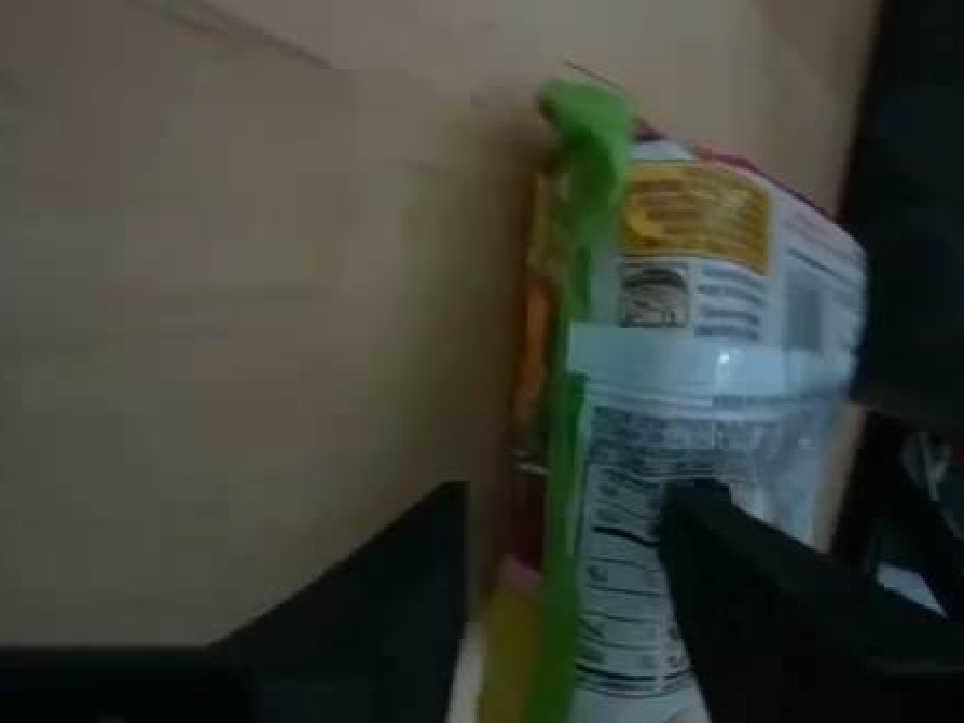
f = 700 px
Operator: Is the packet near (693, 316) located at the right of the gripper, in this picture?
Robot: yes
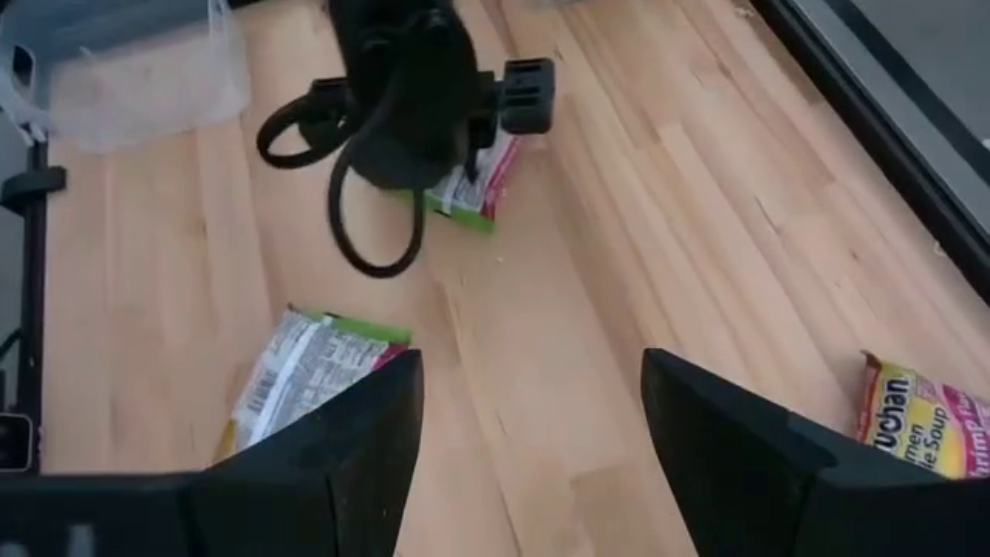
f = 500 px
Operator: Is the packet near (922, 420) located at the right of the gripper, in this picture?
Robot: yes
